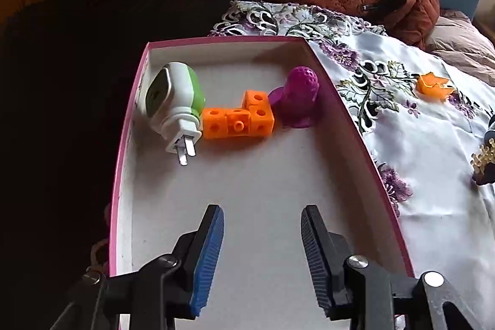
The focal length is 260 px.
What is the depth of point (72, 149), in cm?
19.9
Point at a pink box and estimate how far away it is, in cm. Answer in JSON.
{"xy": [369, 162], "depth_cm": 19.3}
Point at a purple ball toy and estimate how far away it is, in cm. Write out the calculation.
Location: (297, 96)
Endpoints: (293, 68), (295, 128)
Size in the image = √((295 − 293)² + (128 − 68)²) = 60 px
Real size ≈ 5.6 cm
Distance from the camera = focal length × real size / size in the image = 260 × 5.6 / 60 = 24.3 cm
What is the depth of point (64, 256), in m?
0.141
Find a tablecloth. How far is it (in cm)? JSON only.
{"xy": [437, 143], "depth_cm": 26.6}
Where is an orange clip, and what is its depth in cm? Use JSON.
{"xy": [435, 87], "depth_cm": 31.2}
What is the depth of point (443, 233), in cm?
19.2
